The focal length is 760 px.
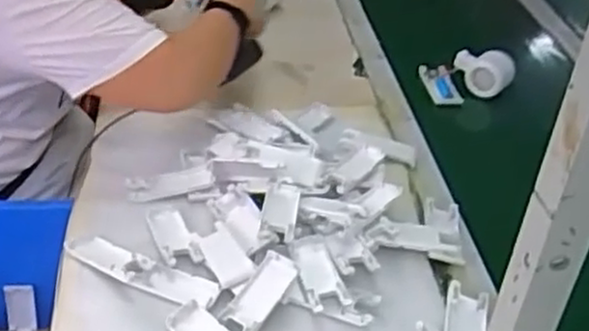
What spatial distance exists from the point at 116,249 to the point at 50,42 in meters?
0.26

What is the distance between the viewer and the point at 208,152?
93.5 cm

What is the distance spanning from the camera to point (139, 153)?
97.4cm

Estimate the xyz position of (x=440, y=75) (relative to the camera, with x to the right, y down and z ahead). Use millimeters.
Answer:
(219, -135, 1180)

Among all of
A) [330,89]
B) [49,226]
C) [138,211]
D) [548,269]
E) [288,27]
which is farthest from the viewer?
[288,27]

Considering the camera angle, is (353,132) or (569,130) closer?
(569,130)

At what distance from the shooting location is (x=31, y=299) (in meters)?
0.99

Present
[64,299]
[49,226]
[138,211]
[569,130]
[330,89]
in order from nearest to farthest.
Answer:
[569,130] → [64,299] → [138,211] → [49,226] → [330,89]

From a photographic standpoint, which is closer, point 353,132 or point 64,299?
point 64,299

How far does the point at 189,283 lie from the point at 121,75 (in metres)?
0.27

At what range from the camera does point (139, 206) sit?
0.86 metres

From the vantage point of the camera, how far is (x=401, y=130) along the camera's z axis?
3.483ft

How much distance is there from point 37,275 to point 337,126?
45.2cm

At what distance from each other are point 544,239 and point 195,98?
45.0cm

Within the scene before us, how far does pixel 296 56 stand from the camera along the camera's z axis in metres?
1.20

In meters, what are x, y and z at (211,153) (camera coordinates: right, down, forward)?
(-0.103, -0.015, 0.935)

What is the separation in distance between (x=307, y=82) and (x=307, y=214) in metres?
0.35

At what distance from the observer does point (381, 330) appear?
743mm

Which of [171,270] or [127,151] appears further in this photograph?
[127,151]

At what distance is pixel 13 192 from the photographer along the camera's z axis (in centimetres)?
99.3

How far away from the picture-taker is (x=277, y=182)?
87.0 centimetres

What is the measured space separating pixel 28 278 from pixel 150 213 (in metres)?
0.25

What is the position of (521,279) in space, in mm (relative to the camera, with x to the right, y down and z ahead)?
(193, 98, 668)
